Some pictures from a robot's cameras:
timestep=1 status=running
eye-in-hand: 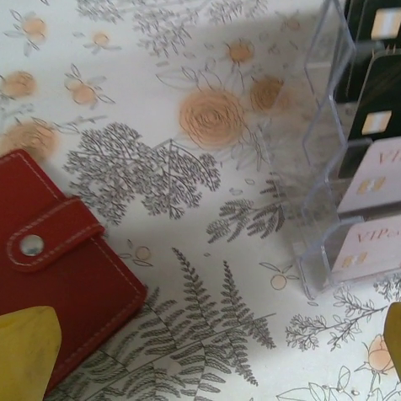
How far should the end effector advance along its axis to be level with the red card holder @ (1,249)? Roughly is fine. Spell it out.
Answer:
Five centimetres
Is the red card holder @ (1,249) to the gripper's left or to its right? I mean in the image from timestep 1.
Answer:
Left
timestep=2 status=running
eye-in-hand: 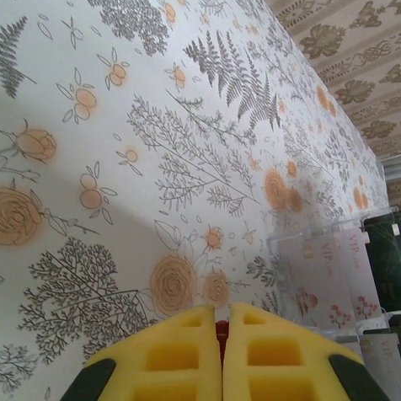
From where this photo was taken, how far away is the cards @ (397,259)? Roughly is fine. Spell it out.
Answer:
Thirty-one centimetres
